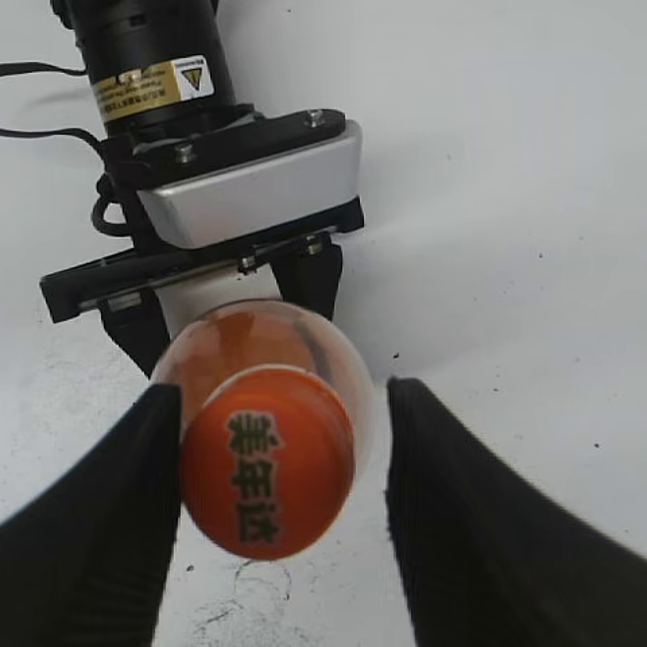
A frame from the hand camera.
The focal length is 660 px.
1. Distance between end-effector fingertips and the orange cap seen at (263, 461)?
1.5 centimeters
